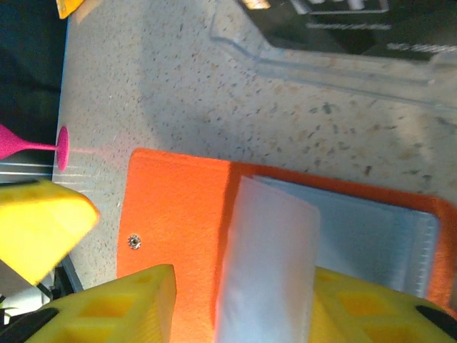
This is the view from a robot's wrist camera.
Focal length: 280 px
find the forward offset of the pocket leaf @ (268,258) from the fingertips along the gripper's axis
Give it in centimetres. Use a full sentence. Along the gripper's pointing direction, the pocket leaf @ (268,258) lies ahead of the fingertips by 1.3 cm.
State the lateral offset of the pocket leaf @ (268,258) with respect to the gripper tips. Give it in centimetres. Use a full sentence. Centering the tool tip on the pocket leaf @ (268,258) calls for a sideways translation of 1.3 cm to the right.
